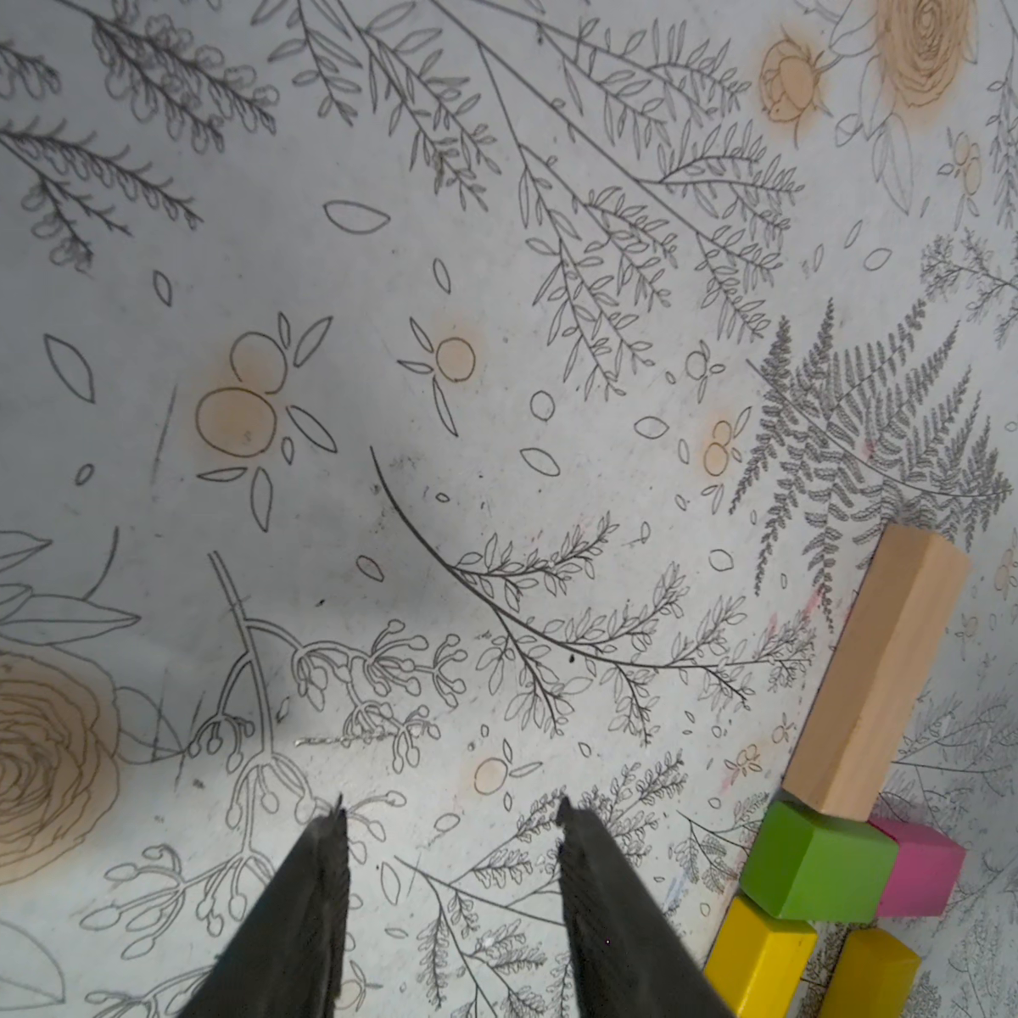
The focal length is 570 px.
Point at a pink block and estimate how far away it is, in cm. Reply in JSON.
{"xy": [930, 860], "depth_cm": 21.9}
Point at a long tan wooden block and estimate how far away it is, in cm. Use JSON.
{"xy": [907, 599], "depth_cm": 17.4}
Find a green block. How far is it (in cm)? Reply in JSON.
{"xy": [817, 871], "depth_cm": 18.1}
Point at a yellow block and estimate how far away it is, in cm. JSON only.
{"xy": [760, 952], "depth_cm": 18.1}
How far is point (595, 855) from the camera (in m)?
0.081
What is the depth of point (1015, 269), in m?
0.192
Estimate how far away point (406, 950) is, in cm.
13.2
